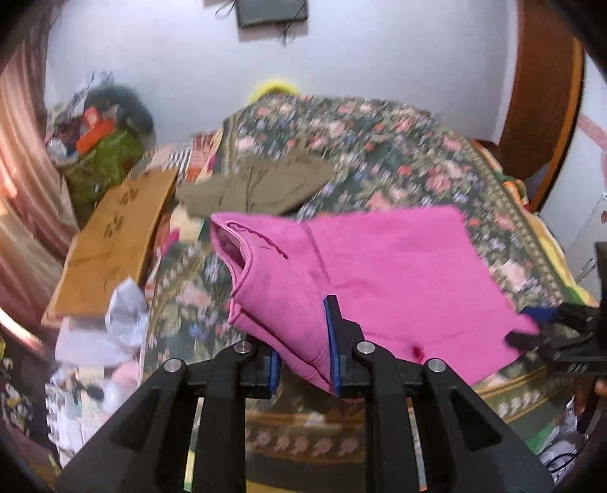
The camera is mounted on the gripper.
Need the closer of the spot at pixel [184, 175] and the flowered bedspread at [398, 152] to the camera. The flowered bedspread at [398, 152] is nearer.
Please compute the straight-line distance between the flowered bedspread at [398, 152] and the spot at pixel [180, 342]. I'd say 0.501 m.
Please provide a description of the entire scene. A pink cloth lies partly folded on a dark floral cover, with black gripper jaws at its near edge and another black gripper at the right. An olive-coloured garment lies behind the cloth, while a brown cardboard item, white plastic and assorted belongings are gathered on the left. A pale wall stands at the back, with a shiny curtain on the left and a brown door on the right.
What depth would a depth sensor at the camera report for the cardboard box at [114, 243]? About 0.436 m from the camera.
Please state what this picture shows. Black gripper jaws are handling a pink cloth on a surface covered with floral-patterned fabric in a cluttered room.
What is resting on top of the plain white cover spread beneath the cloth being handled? The cover is dark and floral, not plain white.
